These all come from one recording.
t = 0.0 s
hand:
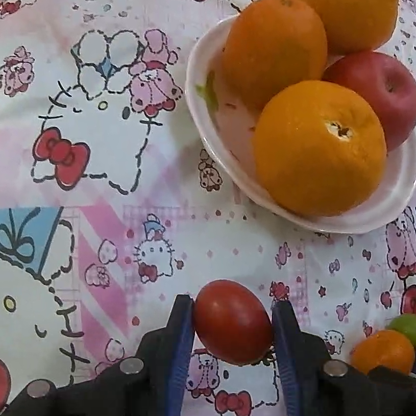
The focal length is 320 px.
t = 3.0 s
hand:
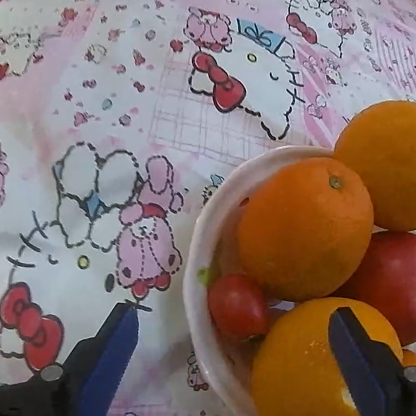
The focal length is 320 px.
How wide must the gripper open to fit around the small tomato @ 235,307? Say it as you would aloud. three centimetres
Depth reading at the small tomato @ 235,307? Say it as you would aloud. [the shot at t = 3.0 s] fifteen centimetres
